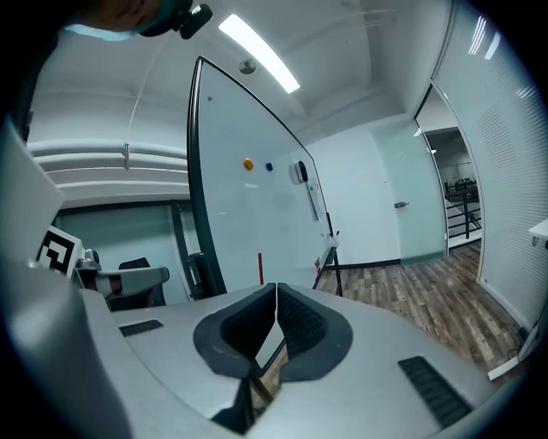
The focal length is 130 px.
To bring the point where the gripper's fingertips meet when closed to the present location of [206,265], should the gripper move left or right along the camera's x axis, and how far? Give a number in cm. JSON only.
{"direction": "left", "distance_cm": 9.4}

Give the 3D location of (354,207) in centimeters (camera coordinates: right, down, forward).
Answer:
(135.9, -19.5, 203.2)

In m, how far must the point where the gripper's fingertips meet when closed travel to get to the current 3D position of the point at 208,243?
0.127

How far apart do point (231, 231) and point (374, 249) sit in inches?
98.31

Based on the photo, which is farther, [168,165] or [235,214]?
[168,165]

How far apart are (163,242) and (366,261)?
3255mm

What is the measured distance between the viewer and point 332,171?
85.56 inches

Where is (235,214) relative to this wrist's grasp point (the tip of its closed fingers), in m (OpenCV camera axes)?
(-0.072, -0.062, 0.142)

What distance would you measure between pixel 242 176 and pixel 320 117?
9.695 ft

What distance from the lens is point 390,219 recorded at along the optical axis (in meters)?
1.693

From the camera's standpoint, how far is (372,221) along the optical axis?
1.878 m

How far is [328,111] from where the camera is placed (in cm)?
207.9

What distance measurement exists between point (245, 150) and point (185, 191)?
169.1 centimetres

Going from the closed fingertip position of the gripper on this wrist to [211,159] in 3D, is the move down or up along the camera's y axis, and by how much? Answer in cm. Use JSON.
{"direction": "up", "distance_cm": 17.1}

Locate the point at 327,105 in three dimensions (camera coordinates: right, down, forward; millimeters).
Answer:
(1079, -2363, 2055)

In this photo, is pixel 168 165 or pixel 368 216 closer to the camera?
pixel 168 165

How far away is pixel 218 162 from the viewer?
24.0 cm

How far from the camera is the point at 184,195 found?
1.601 m

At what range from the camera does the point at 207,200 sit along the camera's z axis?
0.669ft

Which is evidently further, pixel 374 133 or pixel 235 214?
pixel 374 133

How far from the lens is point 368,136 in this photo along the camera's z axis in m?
1.699

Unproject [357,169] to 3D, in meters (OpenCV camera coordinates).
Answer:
(1.399, -0.849, 1.911)

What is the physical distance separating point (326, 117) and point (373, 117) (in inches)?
36.11

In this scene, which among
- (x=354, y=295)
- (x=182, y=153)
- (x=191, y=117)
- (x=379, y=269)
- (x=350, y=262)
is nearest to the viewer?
(x=191, y=117)

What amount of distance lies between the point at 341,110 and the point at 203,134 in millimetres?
3003

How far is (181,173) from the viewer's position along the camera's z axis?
4.740 feet

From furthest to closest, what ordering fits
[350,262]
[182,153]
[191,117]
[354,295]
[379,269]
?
[350,262] > [379,269] > [354,295] > [182,153] > [191,117]
